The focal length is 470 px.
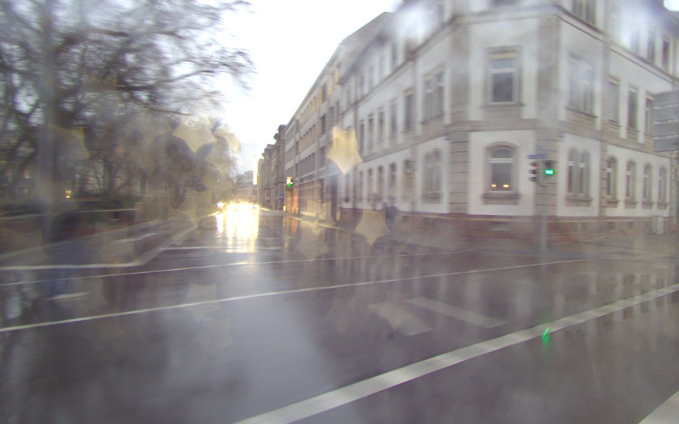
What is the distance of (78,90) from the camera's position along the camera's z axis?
2400 cm

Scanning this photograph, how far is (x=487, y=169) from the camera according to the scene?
63.5 ft

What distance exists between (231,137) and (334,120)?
1821cm

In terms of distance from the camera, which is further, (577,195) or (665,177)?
(665,177)

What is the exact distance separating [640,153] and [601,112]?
538 centimetres

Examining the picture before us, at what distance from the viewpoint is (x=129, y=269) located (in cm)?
1014

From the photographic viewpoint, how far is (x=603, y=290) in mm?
21259

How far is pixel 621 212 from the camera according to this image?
2302 cm

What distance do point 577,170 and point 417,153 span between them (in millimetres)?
7694

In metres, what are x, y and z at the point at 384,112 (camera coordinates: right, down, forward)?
(2.94, -6.32, 30.58)

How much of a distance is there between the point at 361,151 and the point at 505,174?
17933 millimetres

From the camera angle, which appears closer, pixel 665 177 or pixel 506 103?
pixel 506 103

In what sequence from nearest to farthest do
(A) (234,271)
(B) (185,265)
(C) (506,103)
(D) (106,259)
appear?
1. (A) (234,271)
2. (B) (185,265)
3. (D) (106,259)
4. (C) (506,103)

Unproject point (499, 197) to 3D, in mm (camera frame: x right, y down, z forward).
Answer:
(6644, -587, 19215)

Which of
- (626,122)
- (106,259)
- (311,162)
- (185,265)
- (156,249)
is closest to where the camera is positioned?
(185,265)

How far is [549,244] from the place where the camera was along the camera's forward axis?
18048mm

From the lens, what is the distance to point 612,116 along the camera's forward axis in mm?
22091

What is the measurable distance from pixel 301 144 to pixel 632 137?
52.2m

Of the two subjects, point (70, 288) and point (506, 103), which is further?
point (506, 103)

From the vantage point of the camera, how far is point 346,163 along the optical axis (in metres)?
40.5

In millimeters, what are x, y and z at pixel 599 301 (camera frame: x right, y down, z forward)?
(11941, 3959, 21172)

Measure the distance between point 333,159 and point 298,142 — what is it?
1024 inches

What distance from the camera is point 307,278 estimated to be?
9092 millimetres
